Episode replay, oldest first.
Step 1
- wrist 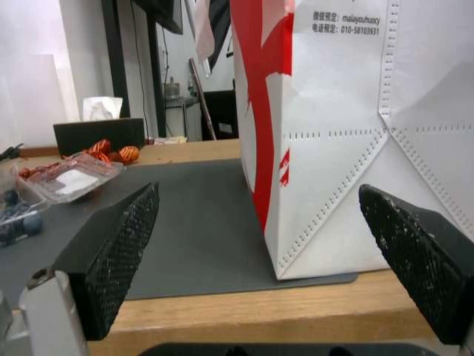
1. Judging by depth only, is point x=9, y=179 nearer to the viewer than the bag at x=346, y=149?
No
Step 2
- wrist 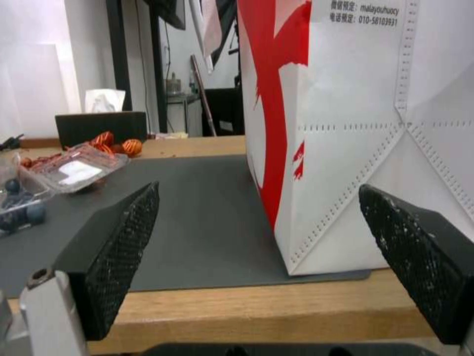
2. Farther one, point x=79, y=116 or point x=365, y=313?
Point x=79, y=116
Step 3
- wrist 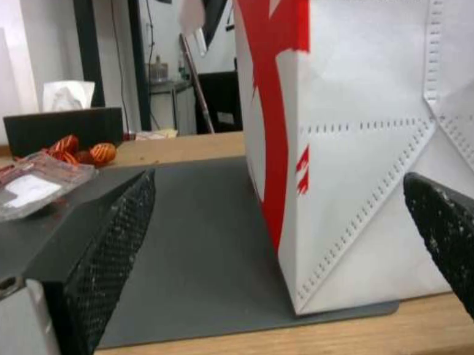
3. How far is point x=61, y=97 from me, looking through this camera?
0.735 metres
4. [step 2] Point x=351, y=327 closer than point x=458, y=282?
No
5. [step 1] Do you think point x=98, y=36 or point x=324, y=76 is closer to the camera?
Point x=324, y=76
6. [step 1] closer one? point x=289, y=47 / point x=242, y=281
Point x=289, y=47
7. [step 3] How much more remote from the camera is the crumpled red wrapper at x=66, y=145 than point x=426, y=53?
0.366 metres
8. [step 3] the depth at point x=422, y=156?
0.179 metres
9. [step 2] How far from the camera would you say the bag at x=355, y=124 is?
0.179 metres
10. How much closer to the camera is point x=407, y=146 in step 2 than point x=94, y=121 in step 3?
0.515 metres
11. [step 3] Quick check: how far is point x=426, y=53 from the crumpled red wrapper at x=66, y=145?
0.551 metres
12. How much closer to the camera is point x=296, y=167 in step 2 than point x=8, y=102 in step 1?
0.592 metres
